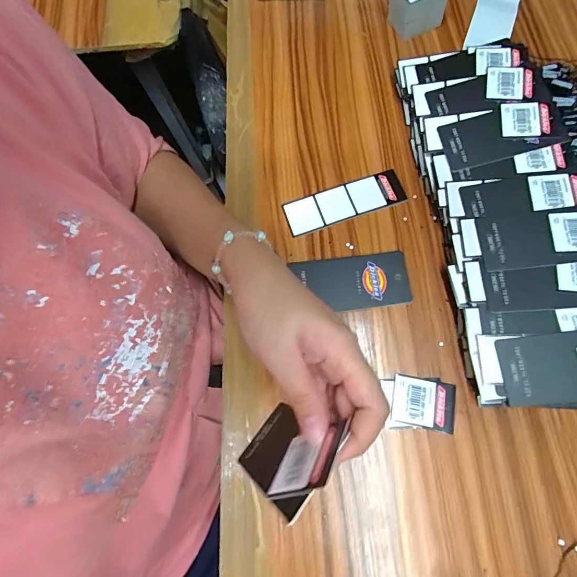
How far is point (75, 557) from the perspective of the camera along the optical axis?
22.2 centimetres

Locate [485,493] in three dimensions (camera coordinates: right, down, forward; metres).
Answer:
(0.152, 0.154, 0.301)

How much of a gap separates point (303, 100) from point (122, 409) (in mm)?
342

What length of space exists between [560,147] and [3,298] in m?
0.42

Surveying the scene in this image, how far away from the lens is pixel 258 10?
453 mm

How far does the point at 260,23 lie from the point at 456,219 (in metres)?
0.35

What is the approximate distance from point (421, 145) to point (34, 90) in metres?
0.32

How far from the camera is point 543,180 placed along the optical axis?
0.31 metres

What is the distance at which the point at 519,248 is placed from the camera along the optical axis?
0.31 metres

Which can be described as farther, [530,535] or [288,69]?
[288,69]

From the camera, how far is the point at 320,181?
1.221ft

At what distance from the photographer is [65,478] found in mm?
218

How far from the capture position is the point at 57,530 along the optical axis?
21.1cm

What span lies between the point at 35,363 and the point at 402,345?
258 millimetres

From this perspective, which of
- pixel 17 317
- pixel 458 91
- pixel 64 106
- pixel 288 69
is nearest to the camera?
pixel 17 317

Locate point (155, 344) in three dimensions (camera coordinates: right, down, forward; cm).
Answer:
(-8.8, 3.5, 26.7)

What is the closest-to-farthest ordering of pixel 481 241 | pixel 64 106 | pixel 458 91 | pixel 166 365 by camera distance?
pixel 64 106
pixel 166 365
pixel 481 241
pixel 458 91

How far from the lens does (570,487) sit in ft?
0.96

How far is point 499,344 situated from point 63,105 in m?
0.34

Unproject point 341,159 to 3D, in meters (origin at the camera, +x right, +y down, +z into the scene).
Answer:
(0.057, -0.136, 0.378)

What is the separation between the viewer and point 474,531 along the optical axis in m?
0.30

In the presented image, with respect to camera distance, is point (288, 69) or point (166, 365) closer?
point (166, 365)

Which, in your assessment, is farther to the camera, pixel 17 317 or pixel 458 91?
pixel 458 91
